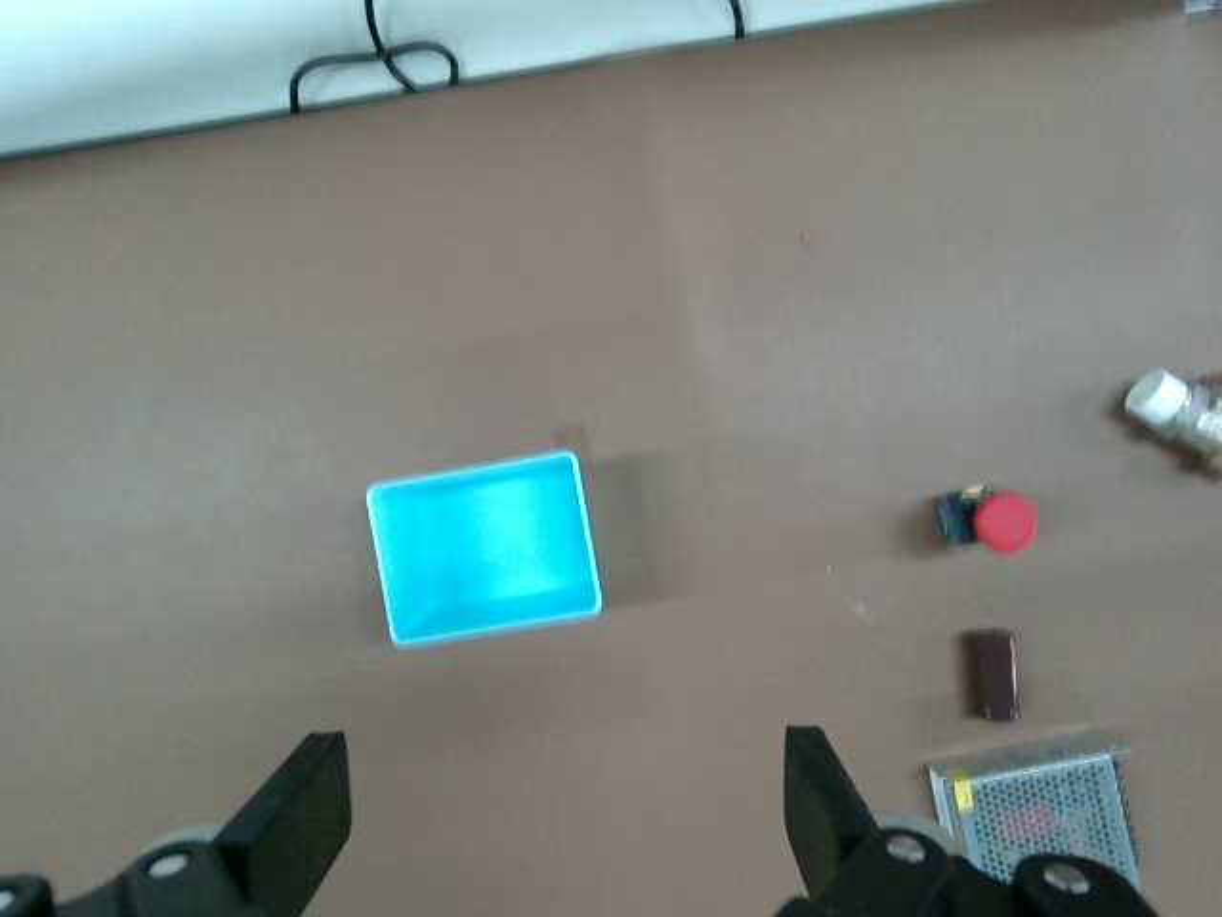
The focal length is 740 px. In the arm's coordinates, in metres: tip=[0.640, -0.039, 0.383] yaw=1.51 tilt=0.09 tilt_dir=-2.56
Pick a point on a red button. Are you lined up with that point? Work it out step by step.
Red button: at (1007, 520)
Spot straight below the gripper: (634, 542)
Offset right in the picture ≈ 0.241 m
Offset up in the picture ≈ 0.019 m
Picture right, in the arm's axes = (cos(yaw), sin(yaw)) = (cos(1.51), sin(1.51)) = (0.061, 0.998)
Picture up, in the arm's axes = (-sin(yaw), cos(yaw)) = (-0.998, 0.061)
Move = offset right · picture right + offset up · picture up = 0.241 · (0.061, 0.998) + 0.019 · (-0.998, 0.061) = (-0.004, 0.242) m
Target = tip + move = (0.640, -0.039) + (-0.004, 0.242) = (0.636, 0.203) m
Length of the move = √((-0.004)² + 0.242²) = 0.242 m
Lined up (within 0.02 m)? 0.242 ≥ 0.02, so no
